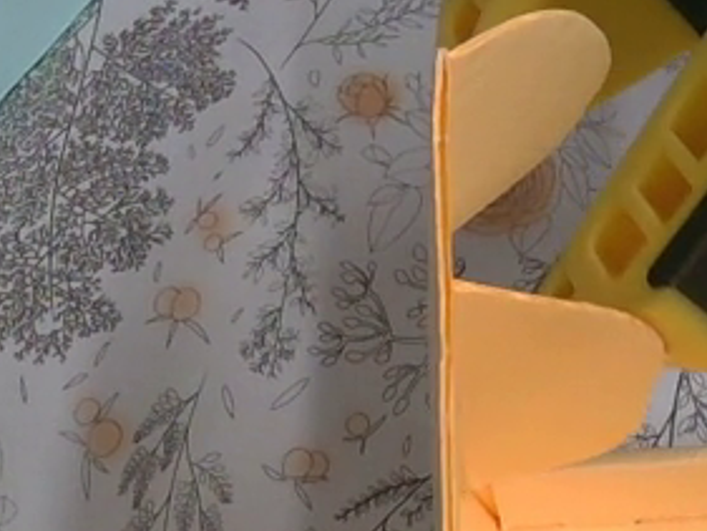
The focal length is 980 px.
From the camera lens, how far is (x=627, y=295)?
0.496 ft

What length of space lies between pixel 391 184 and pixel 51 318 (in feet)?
0.379

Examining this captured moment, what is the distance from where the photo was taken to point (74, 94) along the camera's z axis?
364 mm

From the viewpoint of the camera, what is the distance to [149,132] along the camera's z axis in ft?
1.144

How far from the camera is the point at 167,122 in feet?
1.145

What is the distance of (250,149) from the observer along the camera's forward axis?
0.336m

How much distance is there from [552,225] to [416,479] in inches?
3.51

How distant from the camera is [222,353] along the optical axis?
11.80 inches

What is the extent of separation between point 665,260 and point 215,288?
7.47 inches

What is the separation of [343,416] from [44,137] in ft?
0.511

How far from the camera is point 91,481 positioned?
11.32 inches

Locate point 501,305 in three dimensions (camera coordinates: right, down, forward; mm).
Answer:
(21, 6, 138)

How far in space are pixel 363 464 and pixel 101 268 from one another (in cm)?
11.2

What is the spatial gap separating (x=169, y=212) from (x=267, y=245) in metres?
0.037

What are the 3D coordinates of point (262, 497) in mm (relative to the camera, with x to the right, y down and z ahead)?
(-25, 66, 275)

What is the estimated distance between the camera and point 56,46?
1.240 ft

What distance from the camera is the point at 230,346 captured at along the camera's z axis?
301 millimetres

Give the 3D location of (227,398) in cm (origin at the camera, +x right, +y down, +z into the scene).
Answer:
(-3.7, 4.0, 29.2)
